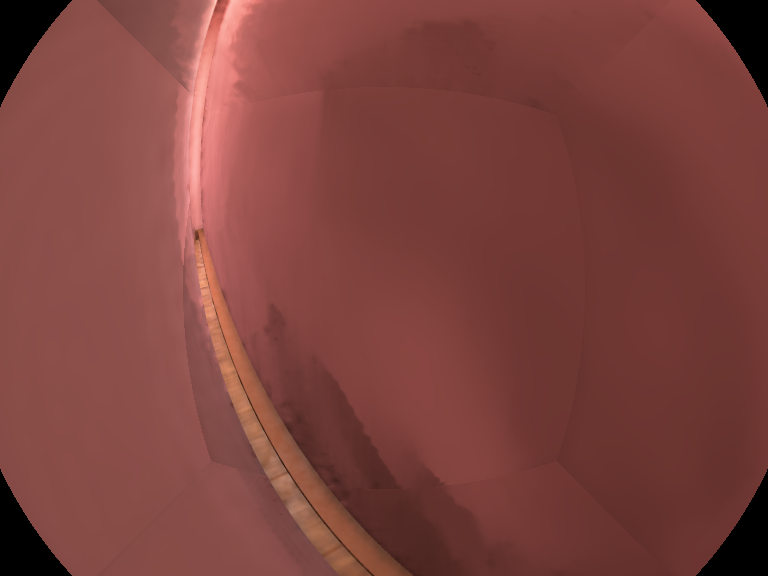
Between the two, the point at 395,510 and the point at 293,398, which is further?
the point at 293,398

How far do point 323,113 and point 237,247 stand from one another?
17.91 inches

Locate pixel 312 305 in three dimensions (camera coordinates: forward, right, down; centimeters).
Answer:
(23.6, -6.8, 1.7)

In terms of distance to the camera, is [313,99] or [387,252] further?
[313,99]

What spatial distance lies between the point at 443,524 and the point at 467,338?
0.204m

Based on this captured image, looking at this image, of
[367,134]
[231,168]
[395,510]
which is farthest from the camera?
[231,168]

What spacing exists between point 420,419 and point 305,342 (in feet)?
0.559

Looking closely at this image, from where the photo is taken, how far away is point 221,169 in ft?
1.969

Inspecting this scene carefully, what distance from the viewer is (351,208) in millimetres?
157

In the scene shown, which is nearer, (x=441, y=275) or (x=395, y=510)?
(x=441, y=275)

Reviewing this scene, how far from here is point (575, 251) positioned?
0.070m

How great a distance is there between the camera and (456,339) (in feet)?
0.387

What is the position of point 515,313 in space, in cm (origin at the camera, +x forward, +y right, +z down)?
(9.2, 5.2, 1.0)

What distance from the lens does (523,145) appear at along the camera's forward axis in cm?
7.3

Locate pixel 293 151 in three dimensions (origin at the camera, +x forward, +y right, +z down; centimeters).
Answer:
(20.6, -8.5, -12.8)

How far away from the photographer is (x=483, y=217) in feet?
0.309

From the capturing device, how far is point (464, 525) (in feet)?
0.459

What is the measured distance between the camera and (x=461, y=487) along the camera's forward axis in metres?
0.135

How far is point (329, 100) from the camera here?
150mm

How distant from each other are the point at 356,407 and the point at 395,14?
0.303 metres

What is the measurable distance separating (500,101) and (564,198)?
4.5cm

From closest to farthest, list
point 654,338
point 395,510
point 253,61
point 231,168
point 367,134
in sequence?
point 654,338
point 367,134
point 395,510
point 253,61
point 231,168

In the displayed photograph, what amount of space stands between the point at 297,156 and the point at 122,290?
0.200m
